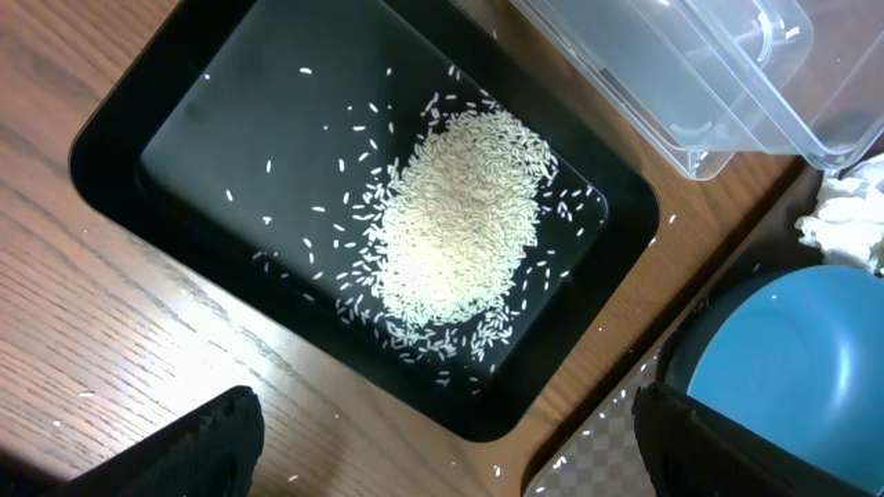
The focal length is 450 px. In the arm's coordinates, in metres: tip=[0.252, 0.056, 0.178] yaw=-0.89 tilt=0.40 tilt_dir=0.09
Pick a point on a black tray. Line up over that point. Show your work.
Black tray: at (213, 109)
Spot straight below the gripper: (374, 268)
Offset right in the picture ≈ -0.086 m
Offset up in the picture ≈ 0.090 m
Picture right, in the arm's axes = (cos(yaw), sin(yaw)) = (cos(-0.89), sin(-0.89)) = (0.629, -0.777)
Picture up, in the arm's axes = (-sin(yaw), cos(yaw)) = (0.777, 0.629)
Move = offset right · picture right + offset up · picture up = -0.086 · (0.629, -0.777) + 0.090 · (0.777, 0.629) = (0.016, 0.123) m
New position = tip + move = (0.252, 0.056) + (0.016, 0.123) = (0.268, 0.179) m
Distance to move = √(0.016² + 0.123²) = 0.124 m
Lined up before the move (within 0.02 m)? 0.124 ≥ 0.02, so no
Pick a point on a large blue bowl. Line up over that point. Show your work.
Large blue bowl: at (788, 377)
Spot straight below the gripper: (374, 268)
Offset right in the picture ≈ 0.321 m
Offset up in the picture ≈ -0.095 m
Picture right, in the arm's axes = (cos(yaw), sin(yaw)) = (cos(-0.89), sin(-0.89)) = (0.629, -0.777)
Picture up, in the arm's axes = (-sin(yaw), cos(yaw)) = (0.777, 0.629)
Move = offset right · picture right + offset up · picture up = 0.321 · (0.629, -0.777) + (-0.095) · (0.777, 0.629) = (0.128, -0.309) m
New position = tip + move = (0.252, 0.056) + (0.128, -0.309) = (0.380, -0.253) m
Distance to move = √(0.128² + (-0.309)²) = 0.334 m
Lined up before the move (within 0.02 m)? 0.334 ≥ 0.02, so no
